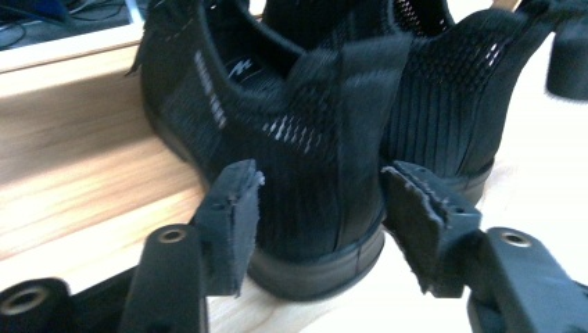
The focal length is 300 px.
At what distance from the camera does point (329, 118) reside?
0.11 m

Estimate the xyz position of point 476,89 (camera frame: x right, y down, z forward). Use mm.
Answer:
(80, -34, 132)

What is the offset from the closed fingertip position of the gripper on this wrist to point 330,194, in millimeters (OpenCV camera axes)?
(5, 3, 3)

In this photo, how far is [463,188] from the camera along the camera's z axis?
0.16 metres

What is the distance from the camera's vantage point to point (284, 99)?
4.38 inches

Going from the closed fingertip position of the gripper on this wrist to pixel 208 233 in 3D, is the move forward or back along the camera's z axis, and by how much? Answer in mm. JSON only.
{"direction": "back", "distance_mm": 41}

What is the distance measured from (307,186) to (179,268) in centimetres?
6.6

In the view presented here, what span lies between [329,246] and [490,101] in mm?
97

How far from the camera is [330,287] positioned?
14.6cm

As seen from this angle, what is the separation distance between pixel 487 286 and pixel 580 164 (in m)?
0.28

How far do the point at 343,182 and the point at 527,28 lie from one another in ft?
0.31

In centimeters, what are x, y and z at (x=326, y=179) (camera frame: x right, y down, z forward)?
(1.2, 0.5, 11.4)

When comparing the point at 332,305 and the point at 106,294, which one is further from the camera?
the point at 332,305

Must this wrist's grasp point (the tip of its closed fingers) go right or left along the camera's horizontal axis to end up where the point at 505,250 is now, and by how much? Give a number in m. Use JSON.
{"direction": "right", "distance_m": 0.035}

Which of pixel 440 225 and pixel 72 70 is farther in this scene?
pixel 72 70

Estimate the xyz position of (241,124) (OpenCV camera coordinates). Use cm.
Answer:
(-2.2, -1.8, 12.7)

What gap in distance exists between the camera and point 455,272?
7.6cm

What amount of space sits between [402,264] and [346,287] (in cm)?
5.9

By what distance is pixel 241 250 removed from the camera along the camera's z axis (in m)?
0.08

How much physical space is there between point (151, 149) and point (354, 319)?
0.18m

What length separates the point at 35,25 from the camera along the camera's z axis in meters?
1.43

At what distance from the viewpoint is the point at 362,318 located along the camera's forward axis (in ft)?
0.56

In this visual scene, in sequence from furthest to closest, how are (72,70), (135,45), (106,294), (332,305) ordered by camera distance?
(135,45), (72,70), (332,305), (106,294)

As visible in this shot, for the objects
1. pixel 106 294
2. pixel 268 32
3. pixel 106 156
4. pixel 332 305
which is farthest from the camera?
pixel 106 156

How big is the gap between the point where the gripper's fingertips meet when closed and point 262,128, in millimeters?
32

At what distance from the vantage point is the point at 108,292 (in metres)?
0.06

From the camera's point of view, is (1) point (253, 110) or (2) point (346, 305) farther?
(2) point (346, 305)
